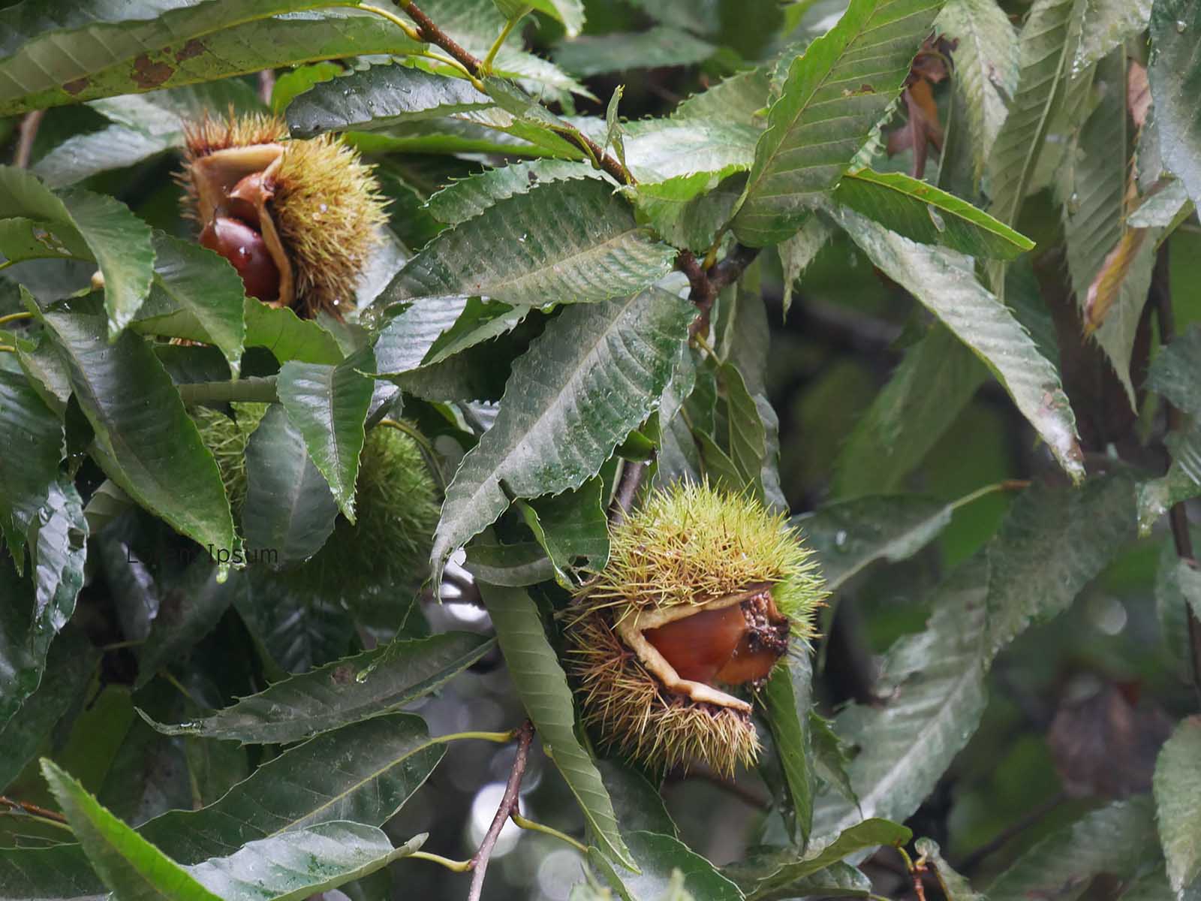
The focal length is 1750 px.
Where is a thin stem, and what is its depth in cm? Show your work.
Location: (230, 392)
Endpoints: (179, 396), (274, 388)
Size in the image = √((274 − 179)² + (396 − 388)²) = 95 px
Real size ≈ 2.5 cm
Depth = focal length × real size / size in the image = 1750 × 2.5 / 95 = 46.1 cm
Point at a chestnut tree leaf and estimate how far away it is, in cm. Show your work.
Location: (342, 692)
Endpoints: (160, 730), (492, 644)
Size in the image = √((492 − 160)² + (730 − 644)²) = 343 px
Real size ≈ 8.9 cm
Depth = focal length × real size / size in the image = 1750 × 8.9 / 343 = 45.4 cm
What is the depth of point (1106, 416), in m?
0.674
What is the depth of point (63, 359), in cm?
43.3
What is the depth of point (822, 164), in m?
0.450
